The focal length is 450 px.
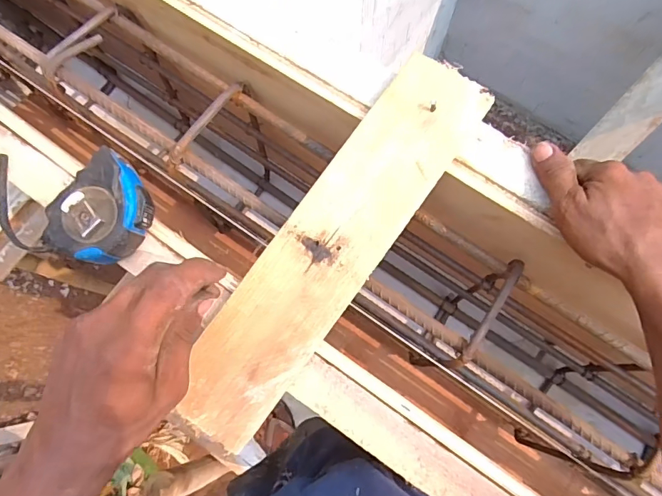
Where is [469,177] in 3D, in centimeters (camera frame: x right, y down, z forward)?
(11.1, -5.6, 35.7)

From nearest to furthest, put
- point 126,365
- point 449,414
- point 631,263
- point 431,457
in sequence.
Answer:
point 126,365
point 631,263
point 431,457
point 449,414

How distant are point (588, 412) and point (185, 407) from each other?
544 millimetres

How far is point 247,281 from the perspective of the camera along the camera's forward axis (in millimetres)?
342

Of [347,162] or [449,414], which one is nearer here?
[347,162]

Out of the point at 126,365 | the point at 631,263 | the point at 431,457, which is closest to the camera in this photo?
the point at 126,365

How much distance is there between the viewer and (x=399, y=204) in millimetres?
343

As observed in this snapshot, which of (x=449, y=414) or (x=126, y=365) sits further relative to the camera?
(x=449, y=414)

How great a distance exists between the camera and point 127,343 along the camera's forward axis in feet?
0.701

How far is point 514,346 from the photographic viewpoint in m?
0.601

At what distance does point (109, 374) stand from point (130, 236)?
0.518ft

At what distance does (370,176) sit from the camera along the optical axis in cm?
34.4

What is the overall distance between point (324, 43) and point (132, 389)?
190.0cm

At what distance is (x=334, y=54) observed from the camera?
2.009m

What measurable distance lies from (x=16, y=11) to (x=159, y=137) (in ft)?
1.689

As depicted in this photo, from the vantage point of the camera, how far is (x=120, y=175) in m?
0.340

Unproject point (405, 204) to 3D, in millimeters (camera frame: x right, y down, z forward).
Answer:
(57, -33, 343)

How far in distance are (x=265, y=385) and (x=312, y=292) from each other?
7.6 cm

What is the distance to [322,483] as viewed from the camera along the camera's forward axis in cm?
35.2

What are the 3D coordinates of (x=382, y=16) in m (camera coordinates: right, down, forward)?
(0.255, -1.157, 2.238)

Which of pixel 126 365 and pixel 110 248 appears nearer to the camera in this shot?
pixel 126 365

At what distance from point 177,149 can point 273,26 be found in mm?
1247

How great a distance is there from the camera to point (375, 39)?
2.373 meters
